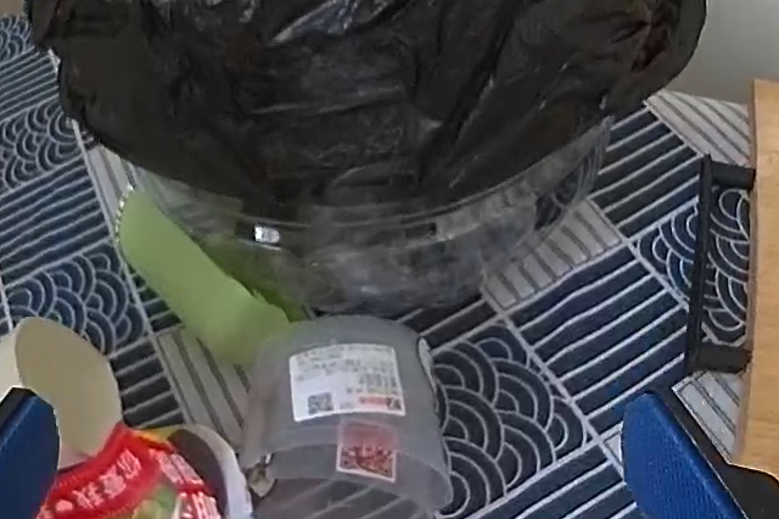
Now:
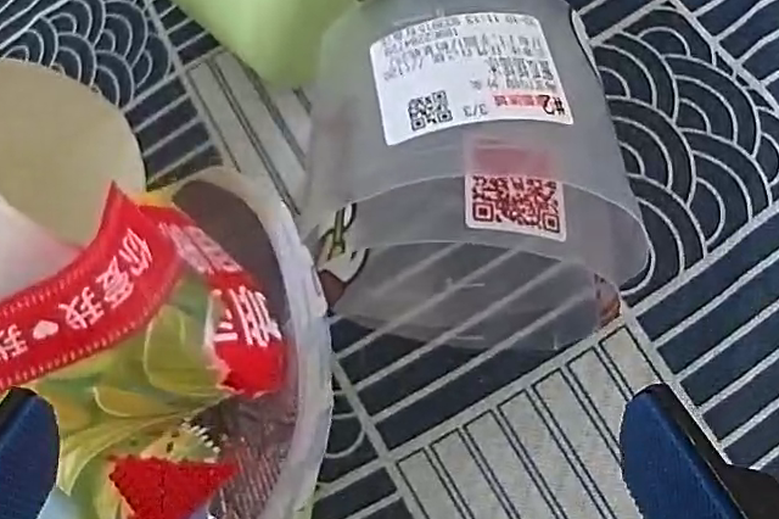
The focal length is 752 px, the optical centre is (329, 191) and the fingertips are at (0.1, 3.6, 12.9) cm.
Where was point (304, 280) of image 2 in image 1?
[240, 493]
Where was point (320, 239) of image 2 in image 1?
[250, 470]
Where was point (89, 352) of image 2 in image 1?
out of view
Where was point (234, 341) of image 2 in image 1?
out of view
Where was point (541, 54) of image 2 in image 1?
[391, 372]
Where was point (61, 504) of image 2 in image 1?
out of view
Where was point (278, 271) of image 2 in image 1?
[223, 486]
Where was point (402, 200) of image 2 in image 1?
[300, 453]
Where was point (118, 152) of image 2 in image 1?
[105, 391]
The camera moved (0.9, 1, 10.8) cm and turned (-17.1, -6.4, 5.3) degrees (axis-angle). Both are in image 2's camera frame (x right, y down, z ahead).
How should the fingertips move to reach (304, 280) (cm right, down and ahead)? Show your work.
In image 1: (240, 493)
Lens distortion: too large to triangulate
Depth by eye ≈ 14.9 cm
Right of the camera = (x - centre x) × depth / focal length = (304 - 329) × 14.9 / 752 = -0.5 cm
Down from the camera = (y - centre y) × depth / focal length = (280 - 191) × 14.9 / 752 = 1.8 cm
From the fingertips = (right, down, depth) - fingertips = (-0.5, 1.8, 14.9) - (0.1, 3.6, 12.9) = (-0.6, -1.8, 2.0) cm
Between the fingers? no
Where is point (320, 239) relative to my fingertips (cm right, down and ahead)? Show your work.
In image 1: (250, 470)
Lens distortion: small
Corrected for the turn = (250, 470) rotated by (17.1, 6.4, -5.3) degrees = (351, 235)
Parallax in x = 351 - 320 = 31 px
Pixels from centre = 351 - 329 = 22 px
Depth = (focal length × move right - pixels from centre × move ahead) / parallax = (752 × 0.9 - 22 × 10.8) / 31 = (676.8 - 237.6) / 31 = 439.2 / 31 = 14.2 cm
Right of the camera = (x - centre x) × depth / focal length = (320 - 329) × 14.2 / 752 = -0.2 cm
Down from the camera = (y - centre y) × depth / focal length = (239 - 191) × 14.2 / 752 = 0.9 cm
From the fingertips = (right, down, depth) - fingertips = (-0.2, 0.9, 14.2) - (0.1, 3.6, 12.9) = (-0.3, -2.7, 1.3) cm
Between the fingers? no
